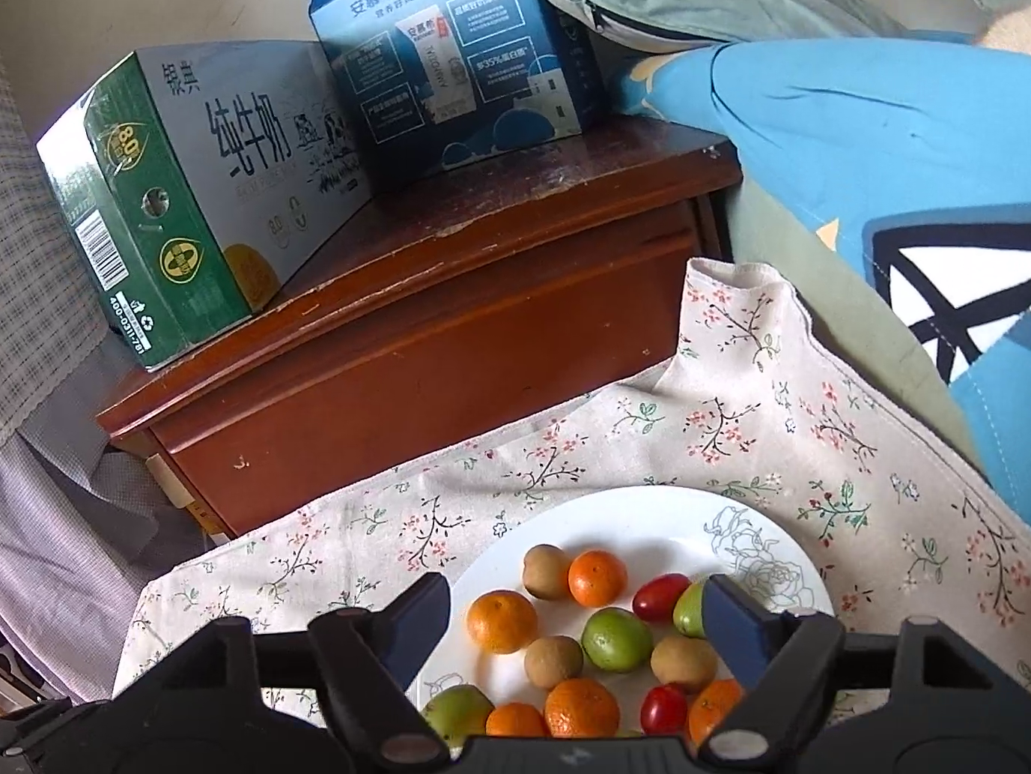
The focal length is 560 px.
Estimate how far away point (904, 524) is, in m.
0.232
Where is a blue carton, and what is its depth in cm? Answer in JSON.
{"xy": [454, 65], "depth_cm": 41.9}
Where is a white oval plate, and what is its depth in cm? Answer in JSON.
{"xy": [662, 529], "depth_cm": 30.3}
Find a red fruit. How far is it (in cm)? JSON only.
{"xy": [662, 715], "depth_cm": 21.2}
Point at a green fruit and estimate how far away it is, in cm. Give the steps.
Pixel: (616, 641)
Edges: (582, 632), (651, 648)
Apparent size = √((651 - 582)² + (648 - 632)²) = 71 px
True size ≈ 3.2 cm
Distance from the camera = focal length × true size / apparent size = 560 × 3.2 / 71 = 25.2 cm
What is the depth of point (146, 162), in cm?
22.5
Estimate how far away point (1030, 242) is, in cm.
11.1
